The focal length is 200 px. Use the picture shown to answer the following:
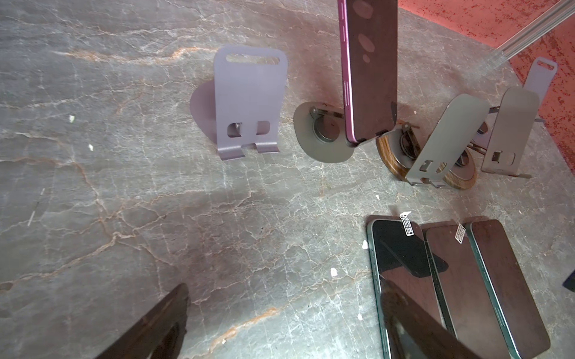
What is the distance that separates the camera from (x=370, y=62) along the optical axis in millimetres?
177

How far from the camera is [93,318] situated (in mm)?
131

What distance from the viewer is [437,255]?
0.23 m

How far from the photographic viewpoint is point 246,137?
0.623 ft

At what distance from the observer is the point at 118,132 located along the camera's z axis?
0.573ft

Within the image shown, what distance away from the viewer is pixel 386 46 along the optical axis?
7.27 inches

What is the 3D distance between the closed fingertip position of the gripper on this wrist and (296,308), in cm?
9.6

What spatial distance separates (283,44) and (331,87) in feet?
0.29

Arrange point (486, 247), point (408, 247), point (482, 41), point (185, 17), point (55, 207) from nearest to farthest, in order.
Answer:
1. point (55, 207)
2. point (408, 247)
3. point (185, 17)
4. point (486, 247)
5. point (482, 41)

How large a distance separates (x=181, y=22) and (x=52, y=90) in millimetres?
143

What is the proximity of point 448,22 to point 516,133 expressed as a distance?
445 millimetres

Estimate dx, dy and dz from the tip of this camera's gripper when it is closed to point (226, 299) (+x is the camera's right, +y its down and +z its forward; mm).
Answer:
(-45, 39, 65)

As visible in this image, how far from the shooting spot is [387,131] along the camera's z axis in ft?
0.68

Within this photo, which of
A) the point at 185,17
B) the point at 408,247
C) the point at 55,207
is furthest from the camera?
the point at 185,17

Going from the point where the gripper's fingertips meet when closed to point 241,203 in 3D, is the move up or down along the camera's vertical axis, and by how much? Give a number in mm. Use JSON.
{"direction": "up", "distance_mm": 28}

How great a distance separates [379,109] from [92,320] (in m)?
0.27

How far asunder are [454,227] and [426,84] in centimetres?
25.7

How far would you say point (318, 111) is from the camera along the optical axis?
0.24 meters

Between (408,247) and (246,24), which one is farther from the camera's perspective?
(246,24)

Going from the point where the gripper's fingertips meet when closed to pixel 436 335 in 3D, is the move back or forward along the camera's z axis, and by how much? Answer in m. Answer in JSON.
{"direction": "back", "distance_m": 0.031}

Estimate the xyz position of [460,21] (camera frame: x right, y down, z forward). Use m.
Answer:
(0.454, -0.380, 0.524)

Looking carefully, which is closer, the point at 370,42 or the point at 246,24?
the point at 370,42

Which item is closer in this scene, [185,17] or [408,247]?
[408,247]

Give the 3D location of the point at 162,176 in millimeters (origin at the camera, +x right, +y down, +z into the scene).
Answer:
(-106, -1, 174)

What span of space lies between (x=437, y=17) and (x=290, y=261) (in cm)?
67.0

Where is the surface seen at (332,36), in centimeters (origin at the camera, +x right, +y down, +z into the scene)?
(7.7, -21.4, 32.9)

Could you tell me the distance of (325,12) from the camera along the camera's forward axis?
1.138 feet
